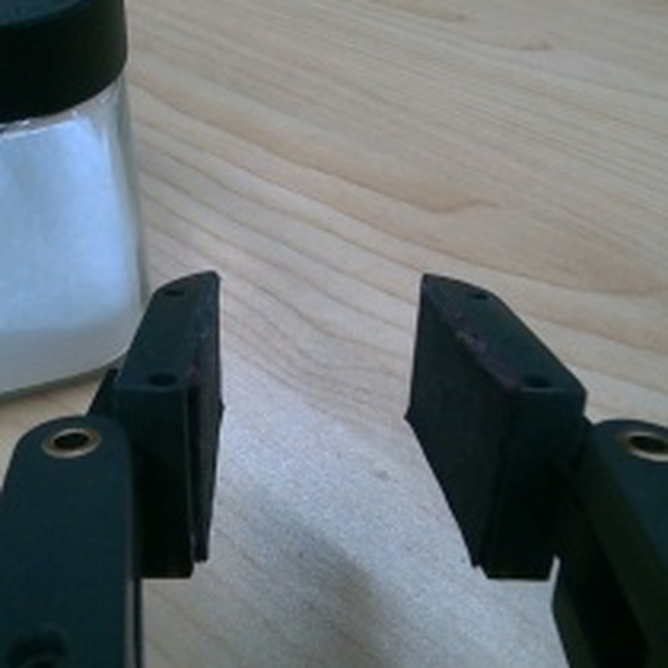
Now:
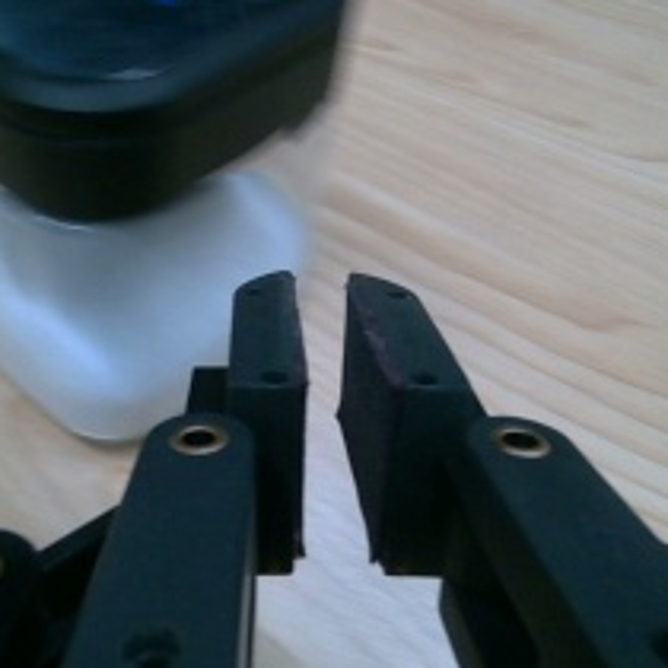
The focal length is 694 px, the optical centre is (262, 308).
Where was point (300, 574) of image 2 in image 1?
hidden
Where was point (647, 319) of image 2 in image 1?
[496, 199]
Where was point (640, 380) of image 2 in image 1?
[478, 256]
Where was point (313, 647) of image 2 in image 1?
hidden
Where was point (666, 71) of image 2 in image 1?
out of view
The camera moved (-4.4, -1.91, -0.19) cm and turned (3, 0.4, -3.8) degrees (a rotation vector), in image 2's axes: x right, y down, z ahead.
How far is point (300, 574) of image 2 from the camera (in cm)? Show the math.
Same point in image 1: hidden, so can't triangulate
Depth by eye ≈ 13.6 cm
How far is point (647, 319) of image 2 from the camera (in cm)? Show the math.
Same point in image 1: (496, 199)
Lens distortion: small
With the camera's turn undone = (496, 199) rotated by (-3, -0.4, 3.8) degrees = (495, 252)
Disparity in x = 495 - 647 = -152 px
Pixels from centre = 495 - 262 = 233 px
Depth = (focal length · move right - pixels from centre · move ahead) / disparity = (694 · (-4.4) - 233 · (-0.19)) / (-152) = (-3053.6 - (-44.27)) / (-152) = -3009.33 / (-152) = 19.8 cm
